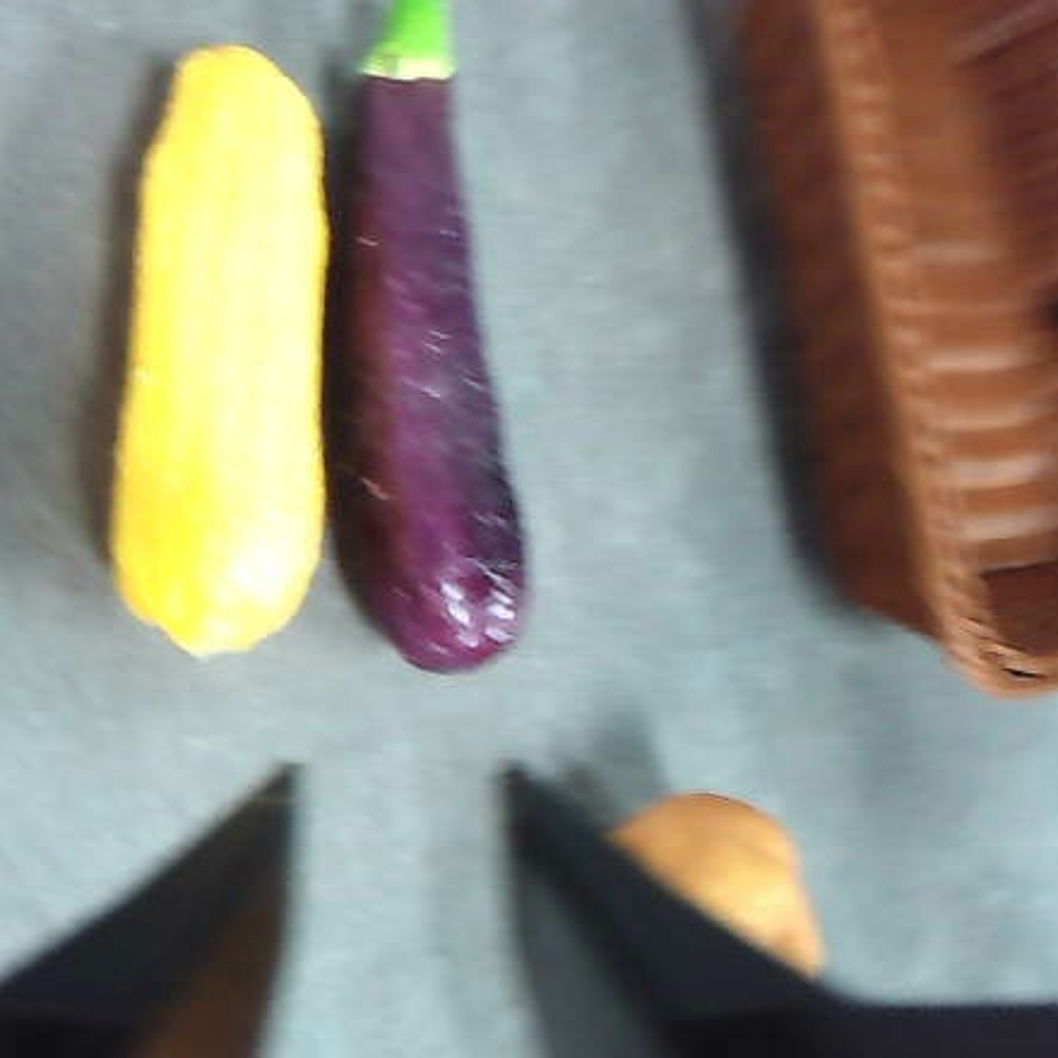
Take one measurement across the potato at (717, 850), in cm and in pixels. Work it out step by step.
Actual size ~ 4.9 cm
Opposite edges: (652, 804), (819, 923)
Size in pixels = sqrt((819 - 652)**2 + (923 - 804)**2) = 205 px
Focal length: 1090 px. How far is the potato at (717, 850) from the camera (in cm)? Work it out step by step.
Depth = focal length * actual size / size in pixels = 1090 * 4.9 / 205 = 26.1 cm
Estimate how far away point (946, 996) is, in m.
0.381
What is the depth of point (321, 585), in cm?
26.2
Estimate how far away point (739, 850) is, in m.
0.259
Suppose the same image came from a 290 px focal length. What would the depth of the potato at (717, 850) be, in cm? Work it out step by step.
Depth = focal length * actual size / size in pixels = 290 * 4.9 / 205 = 6.9 cm
